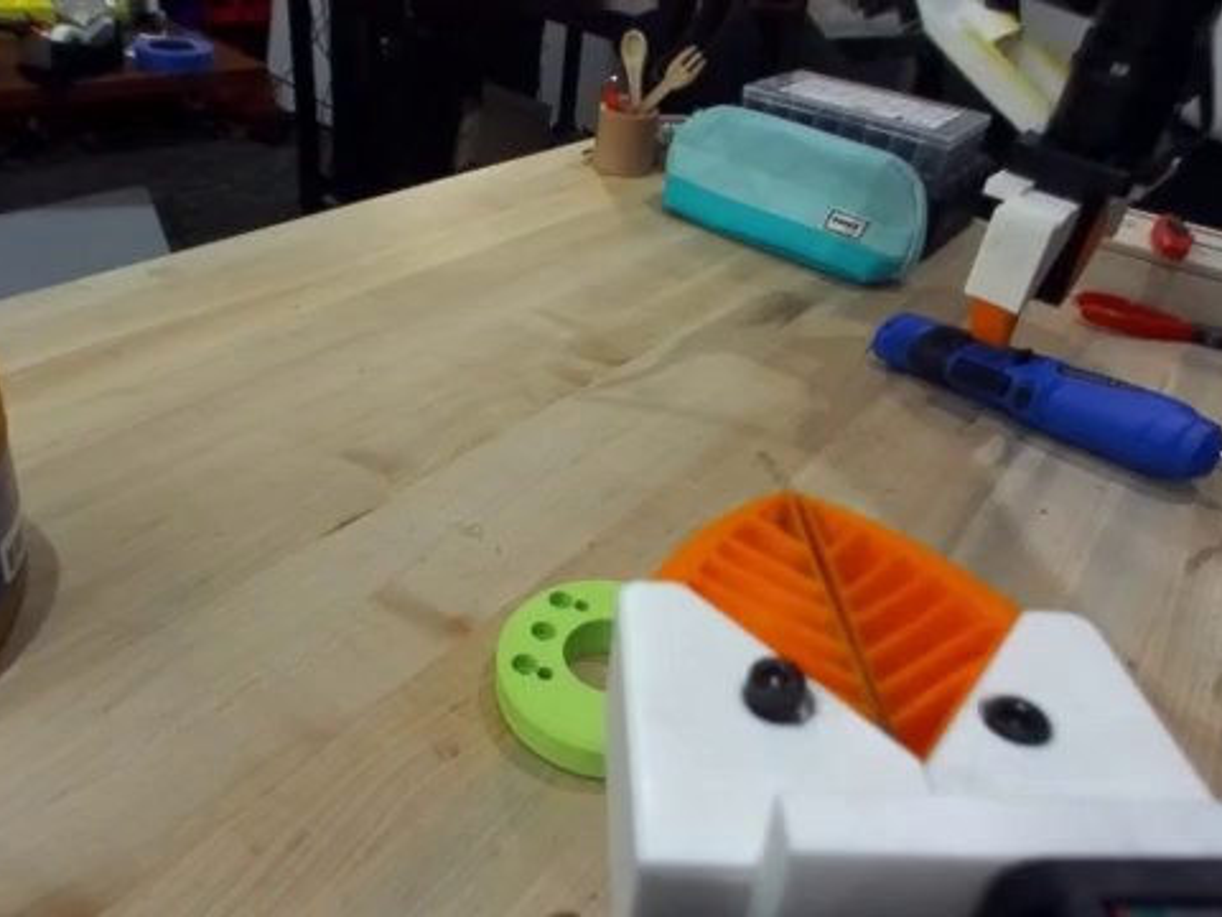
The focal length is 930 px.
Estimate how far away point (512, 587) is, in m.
0.401
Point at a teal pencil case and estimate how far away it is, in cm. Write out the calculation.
Position in the image: (787, 187)
Endpoints: (670, 150), (926, 235)
Apparent size = √((926 − 670)² + (235 − 150)²) = 270 px
Actual size ≈ 21.6 cm
Distance = focal length × actual size ÷ apparent size = 930 × 21.6 ÷ 270 = 74.4 cm
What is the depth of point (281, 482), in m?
0.440
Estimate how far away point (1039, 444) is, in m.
0.535
